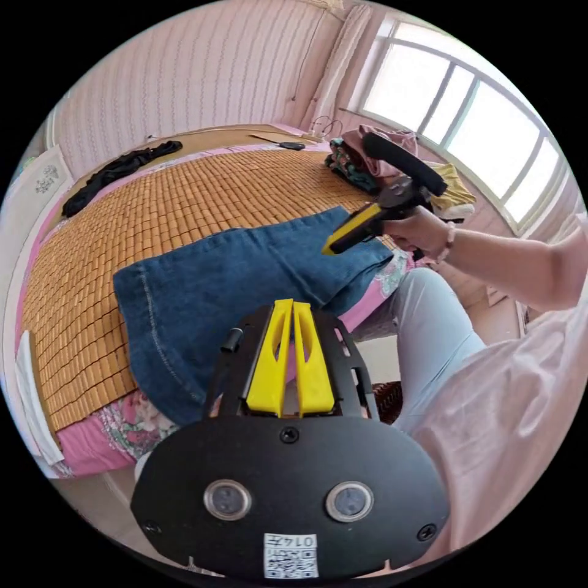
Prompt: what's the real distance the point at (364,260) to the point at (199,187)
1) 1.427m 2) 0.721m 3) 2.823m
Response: 2)

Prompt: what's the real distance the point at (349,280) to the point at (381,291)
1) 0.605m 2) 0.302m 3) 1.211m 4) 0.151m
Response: 4)

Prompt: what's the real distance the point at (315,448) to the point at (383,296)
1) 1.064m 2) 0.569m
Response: 2)

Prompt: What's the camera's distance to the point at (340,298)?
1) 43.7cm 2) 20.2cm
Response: 1)

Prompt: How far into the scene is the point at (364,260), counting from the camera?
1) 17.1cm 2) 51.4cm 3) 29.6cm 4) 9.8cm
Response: 2)

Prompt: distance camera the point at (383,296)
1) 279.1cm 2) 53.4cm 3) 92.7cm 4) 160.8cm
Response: 2)

